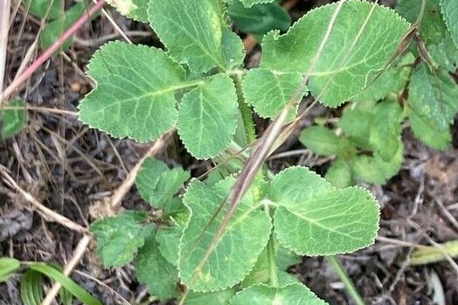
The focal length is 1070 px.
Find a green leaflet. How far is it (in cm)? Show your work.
Position in the image: (337, 53)
Edges: (250, 83), (407, 25)
Span in the image = √((407 − 250)² + (83 − 25)²) = 167 px
Actual span ≈ 5.6 cm
Depth = focal length × actual span ÷ span in the image = 1070 × 5.6 ÷ 167 = 35.9 cm
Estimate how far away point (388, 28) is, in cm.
35.0
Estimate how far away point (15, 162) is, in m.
0.521
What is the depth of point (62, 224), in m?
0.515
